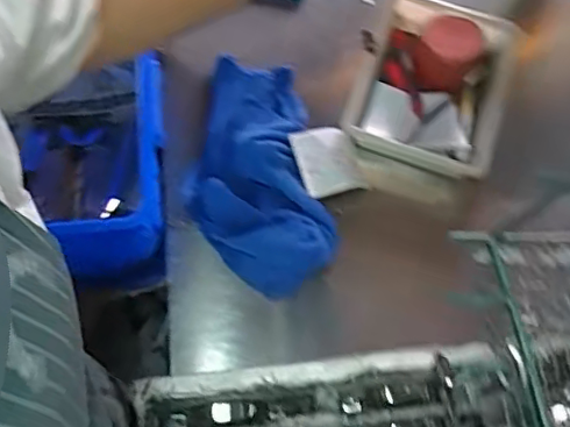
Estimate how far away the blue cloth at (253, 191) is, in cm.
80.8
